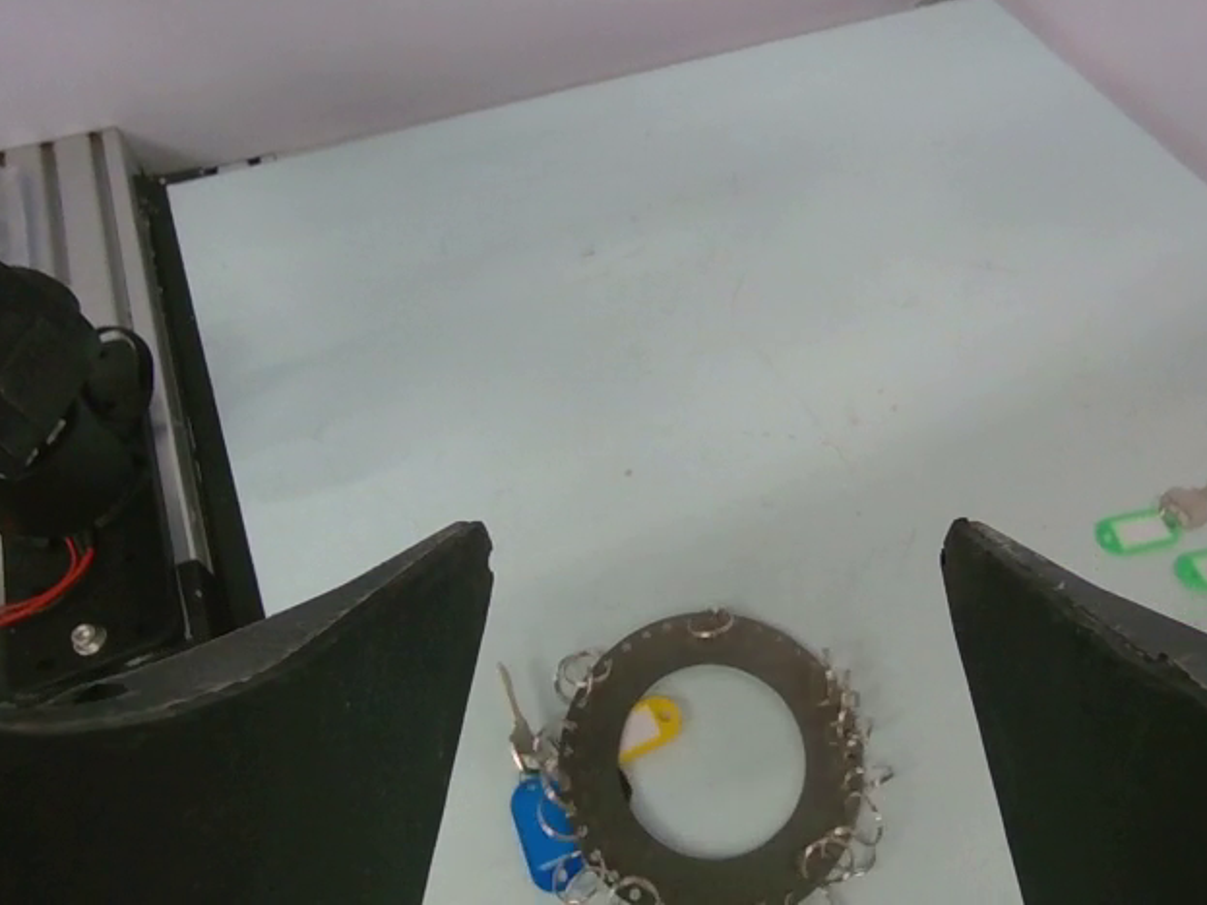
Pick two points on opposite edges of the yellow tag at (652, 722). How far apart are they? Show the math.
Physical span ~ 2.9 cm
Opposite edges: (622, 737), (679, 709)
Span in pixels = sqrt((679 - 622)**2 + (737 - 709)**2) = 64 px
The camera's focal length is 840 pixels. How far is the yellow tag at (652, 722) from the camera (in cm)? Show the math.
Depth = focal length * physical span / span in pixels = 840 * 2.9 / 64 = 38.1 cm
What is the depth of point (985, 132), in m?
0.652
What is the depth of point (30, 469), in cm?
36.0
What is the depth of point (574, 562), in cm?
43.2
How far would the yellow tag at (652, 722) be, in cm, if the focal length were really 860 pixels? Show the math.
Depth = focal length * physical span / span in pixels = 860 * 2.9 / 64 = 39.0 cm
